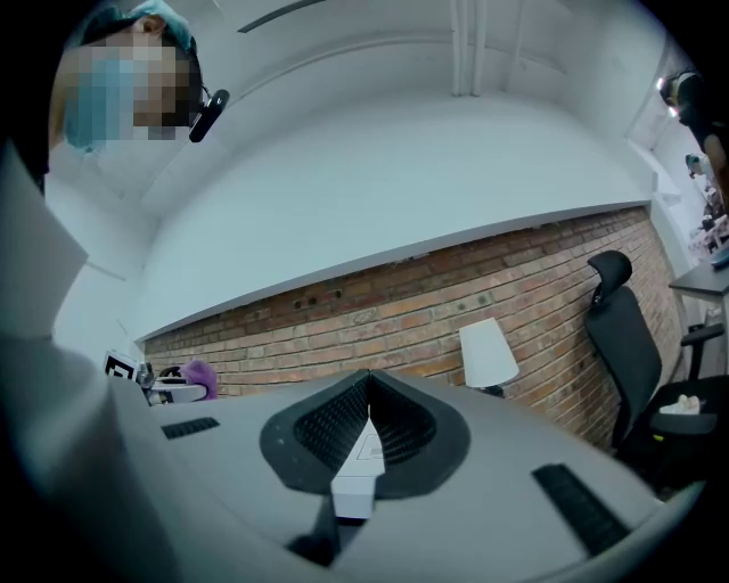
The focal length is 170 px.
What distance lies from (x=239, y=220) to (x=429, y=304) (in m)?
1.080

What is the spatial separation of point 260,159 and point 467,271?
5.227 feet

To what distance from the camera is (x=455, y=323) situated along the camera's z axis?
57.0 cm

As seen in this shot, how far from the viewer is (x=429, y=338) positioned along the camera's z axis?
57.3 centimetres

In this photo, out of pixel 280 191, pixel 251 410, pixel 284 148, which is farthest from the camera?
pixel 284 148

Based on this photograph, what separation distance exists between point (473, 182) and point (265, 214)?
38.27 inches

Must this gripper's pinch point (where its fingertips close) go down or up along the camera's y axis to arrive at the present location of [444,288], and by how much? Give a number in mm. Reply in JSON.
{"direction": "up", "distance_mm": 42}

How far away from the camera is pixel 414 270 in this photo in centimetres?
66.2

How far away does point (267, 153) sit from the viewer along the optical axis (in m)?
1.044

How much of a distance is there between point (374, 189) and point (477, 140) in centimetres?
67.9

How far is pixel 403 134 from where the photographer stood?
76.7 centimetres

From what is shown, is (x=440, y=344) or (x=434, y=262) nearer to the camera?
(x=440, y=344)

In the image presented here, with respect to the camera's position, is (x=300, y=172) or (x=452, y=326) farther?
(x=300, y=172)

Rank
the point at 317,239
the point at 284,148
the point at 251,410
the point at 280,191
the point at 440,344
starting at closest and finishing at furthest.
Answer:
the point at 251,410
the point at 440,344
the point at 317,239
the point at 280,191
the point at 284,148

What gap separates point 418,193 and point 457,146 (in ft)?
1.410

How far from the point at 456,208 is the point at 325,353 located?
732 mm

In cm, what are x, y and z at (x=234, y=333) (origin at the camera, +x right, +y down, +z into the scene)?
(-70.9, 25.1, 75.5)

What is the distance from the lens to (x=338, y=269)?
61.2 centimetres

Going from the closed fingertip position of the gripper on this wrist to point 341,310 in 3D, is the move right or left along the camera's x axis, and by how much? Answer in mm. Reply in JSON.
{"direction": "left", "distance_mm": 102}

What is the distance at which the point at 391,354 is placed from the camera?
0.583 metres

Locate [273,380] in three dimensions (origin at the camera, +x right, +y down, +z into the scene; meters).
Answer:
(-0.409, 0.413, 0.635)

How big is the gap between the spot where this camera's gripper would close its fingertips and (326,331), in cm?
59.0

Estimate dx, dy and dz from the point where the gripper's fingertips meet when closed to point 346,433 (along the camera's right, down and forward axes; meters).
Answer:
(-0.004, 0.021, -0.036)

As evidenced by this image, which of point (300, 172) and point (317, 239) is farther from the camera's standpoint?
point (300, 172)

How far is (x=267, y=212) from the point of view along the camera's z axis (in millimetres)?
769

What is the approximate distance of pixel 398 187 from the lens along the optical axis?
2.096 ft

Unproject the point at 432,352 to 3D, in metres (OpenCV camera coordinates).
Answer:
(0.222, 0.233, 0.556)
